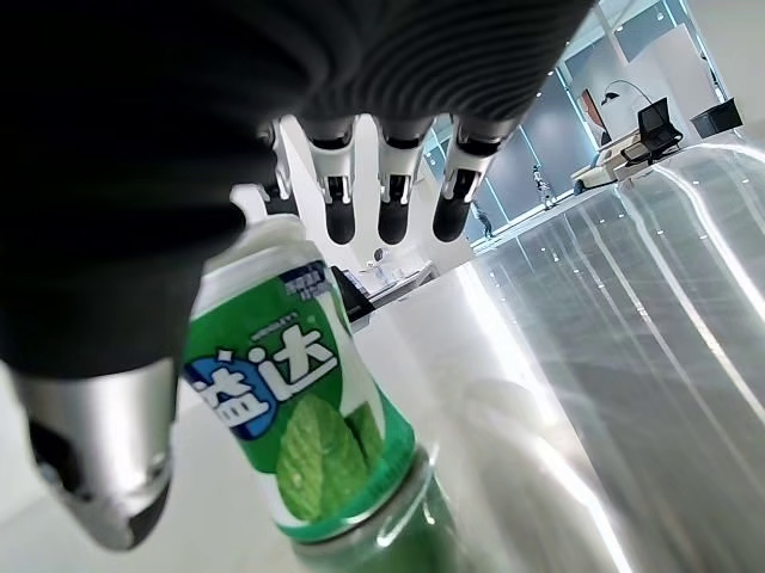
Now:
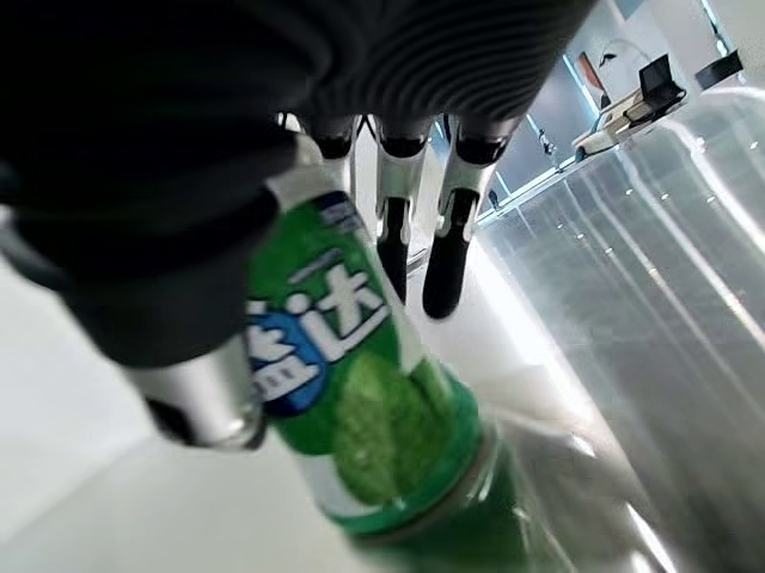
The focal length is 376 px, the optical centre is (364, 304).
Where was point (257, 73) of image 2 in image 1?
on the gripper
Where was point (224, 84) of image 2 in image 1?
on the gripper
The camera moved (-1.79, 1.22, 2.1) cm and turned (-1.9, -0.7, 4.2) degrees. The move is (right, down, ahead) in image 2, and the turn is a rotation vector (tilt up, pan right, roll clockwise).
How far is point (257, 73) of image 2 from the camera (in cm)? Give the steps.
Same point in image 1: it moves with the camera, so can't triangulate
Depth ≈ 4.5 cm
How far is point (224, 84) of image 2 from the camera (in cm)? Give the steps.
Same point in image 1: it moves with the camera, so can't triangulate
Depth ≈ 4.3 cm
